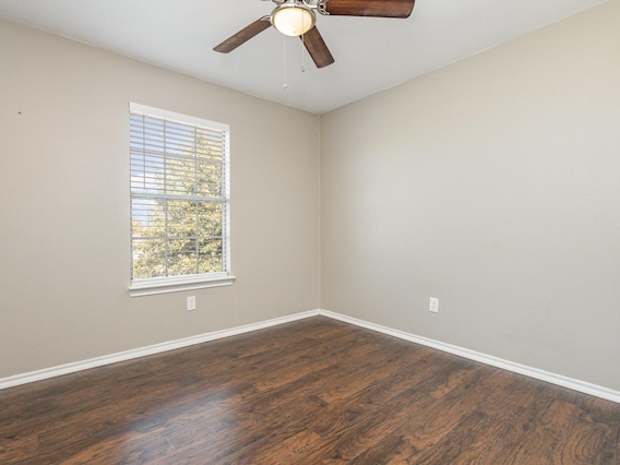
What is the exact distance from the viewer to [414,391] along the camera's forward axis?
6.99 feet

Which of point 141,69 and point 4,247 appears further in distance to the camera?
point 141,69

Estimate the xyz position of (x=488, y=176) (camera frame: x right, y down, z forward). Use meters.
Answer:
(1.40, -0.44, 2.57)

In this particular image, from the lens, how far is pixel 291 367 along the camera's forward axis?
248cm

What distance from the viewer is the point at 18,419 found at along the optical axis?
5.79 ft

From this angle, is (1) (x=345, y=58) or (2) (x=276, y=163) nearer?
(1) (x=345, y=58)

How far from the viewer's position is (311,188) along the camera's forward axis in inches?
154

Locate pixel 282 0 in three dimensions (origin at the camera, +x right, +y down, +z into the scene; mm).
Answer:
(-137, -1131, 1565)

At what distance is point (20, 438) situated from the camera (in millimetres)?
1608

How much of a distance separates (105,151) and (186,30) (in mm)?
1104

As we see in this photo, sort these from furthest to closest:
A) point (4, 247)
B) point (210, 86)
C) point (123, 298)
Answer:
point (210, 86) → point (123, 298) → point (4, 247)

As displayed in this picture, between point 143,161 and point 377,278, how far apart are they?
2.48 m

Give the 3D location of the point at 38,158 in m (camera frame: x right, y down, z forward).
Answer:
(-1.92, -0.52, 2.22)

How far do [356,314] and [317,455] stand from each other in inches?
84.1

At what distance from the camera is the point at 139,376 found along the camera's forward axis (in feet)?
7.60

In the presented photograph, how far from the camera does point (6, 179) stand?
2.12 meters

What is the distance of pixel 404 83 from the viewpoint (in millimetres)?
3094

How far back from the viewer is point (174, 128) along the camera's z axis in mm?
2867

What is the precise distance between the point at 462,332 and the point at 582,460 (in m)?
1.23

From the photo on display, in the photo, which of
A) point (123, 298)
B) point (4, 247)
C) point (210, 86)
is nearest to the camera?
point (4, 247)

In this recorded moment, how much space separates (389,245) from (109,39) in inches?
115

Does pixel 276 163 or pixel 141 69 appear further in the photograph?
pixel 276 163

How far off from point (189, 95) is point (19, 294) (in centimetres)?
205
